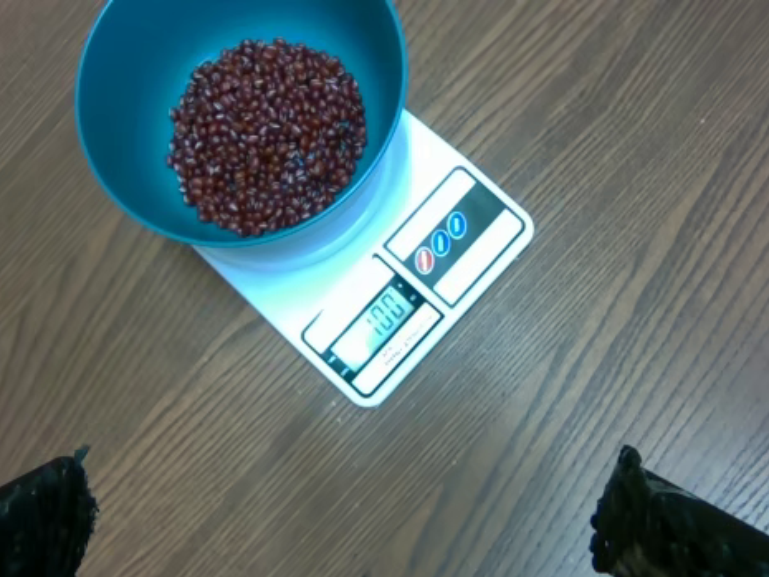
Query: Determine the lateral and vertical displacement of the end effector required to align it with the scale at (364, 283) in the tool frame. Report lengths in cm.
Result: The gripper should go 0.6 centimeters to the right and 6.1 centimeters down.
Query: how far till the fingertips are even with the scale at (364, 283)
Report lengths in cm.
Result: Around 22.2 centimeters to go.
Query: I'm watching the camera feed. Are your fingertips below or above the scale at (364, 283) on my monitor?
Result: In the photo, the fingertips are below the scale at (364, 283).
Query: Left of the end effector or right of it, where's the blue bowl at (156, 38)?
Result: It's left for the blue bowl.
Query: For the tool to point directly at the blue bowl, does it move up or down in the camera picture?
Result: Shift up.
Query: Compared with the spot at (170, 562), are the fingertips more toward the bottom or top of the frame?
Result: The fingertips are closer to the top edge than the spot at (170, 562).
